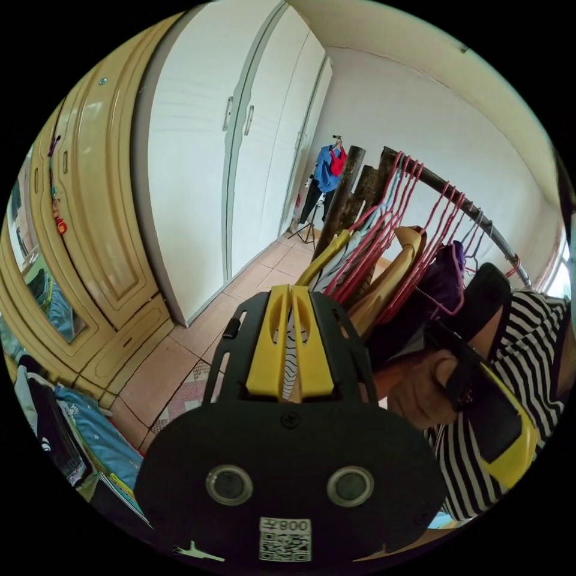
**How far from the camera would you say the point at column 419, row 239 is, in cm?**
22.0 centimeters.

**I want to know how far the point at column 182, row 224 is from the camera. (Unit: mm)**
648 millimeters.

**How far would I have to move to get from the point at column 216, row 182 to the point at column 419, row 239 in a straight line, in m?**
0.913 meters.

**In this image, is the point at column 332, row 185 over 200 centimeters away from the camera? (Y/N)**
N.

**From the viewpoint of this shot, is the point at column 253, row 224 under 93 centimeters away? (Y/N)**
N.

